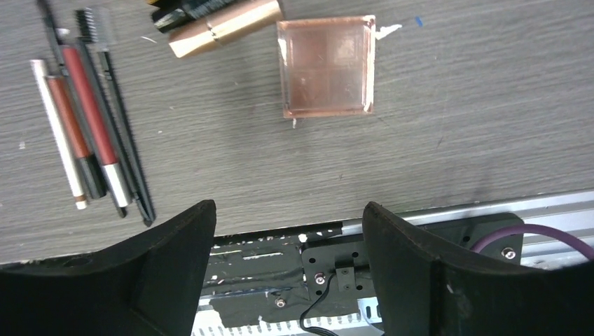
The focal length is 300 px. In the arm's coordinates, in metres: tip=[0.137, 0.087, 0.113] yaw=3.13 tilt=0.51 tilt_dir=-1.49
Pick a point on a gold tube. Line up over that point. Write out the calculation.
Gold tube: pixel (246, 17)
Where the gripper would land: (296, 146)
Gap right in the image ≈ -0.032 m
Gap up in the image ≈ 0.095 m
Image right, in the arm's axes = (cos(yaw), sin(yaw)) = (cos(3.13), sin(3.13)) = (-1.000, 0.012)
Image up, in the arm's axes = (-sin(yaw), cos(yaw)) = (-0.012, -1.000)
Move = gap right × image right + gap up × image up = -0.032 × (-1.000, 0.012) + 0.095 × (-0.012, -1.000) = (0.031, -0.095) m
New position = tip + move = (0.137, 0.087) + (0.031, -0.095) = (0.168, -0.008) m
Length of the move = √(0.031² + (-0.095)²) = 0.100 m
Lined up before moving (within 0.02 m)? 0.100 ≥ 0.02, so no
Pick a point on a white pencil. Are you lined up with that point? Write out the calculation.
White pencil: pixel (38, 63)
Where the gripper would land: (296, 146)
Gap right in the image ≈ -0.196 m
Gap up in the image ≈ 0.066 m
Image right, in the arm's axes = (cos(yaw), sin(yaw)) = (cos(3.13), sin(3.13)) = (-1.000, 0.012)
Image up, in the arm's axes = (-sin(yaw), cos(yaw)) = (-0.012, -1.000)
Move = gap right × image right + gap up × image up = -0.196 × (-1.000, 0.012) + 0.066 × (-0.012, -1.000) = (0.195, -0.068) m
New position = tip + move = (0.137, 0.087) + (0.195, -0.068) = (0.332, 0.019) m
Length of the move = √(0.195² + (-0.068)²) = 0.207 m
Lined up (within 0.02 m)? 0.207 ≥ 0.02, so no
